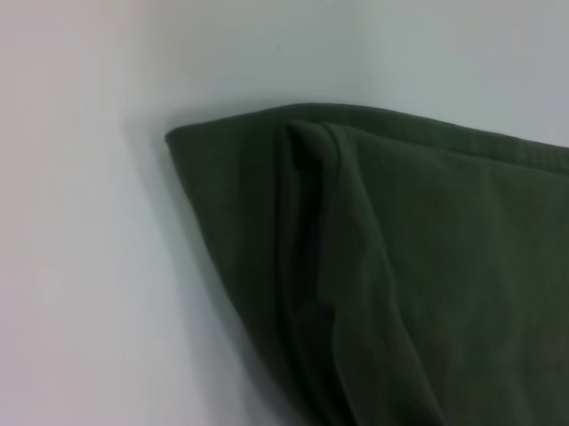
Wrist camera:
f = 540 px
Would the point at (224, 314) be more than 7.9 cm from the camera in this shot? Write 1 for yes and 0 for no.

1

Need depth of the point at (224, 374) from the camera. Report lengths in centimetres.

About 18.3 cm.

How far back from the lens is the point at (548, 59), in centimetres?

About 35.3 cm.

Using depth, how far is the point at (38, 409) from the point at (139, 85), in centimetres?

About 10.8 cm.

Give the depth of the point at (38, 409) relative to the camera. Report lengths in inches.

About 5.9 in.

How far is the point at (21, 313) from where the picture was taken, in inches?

About 6.1 in.

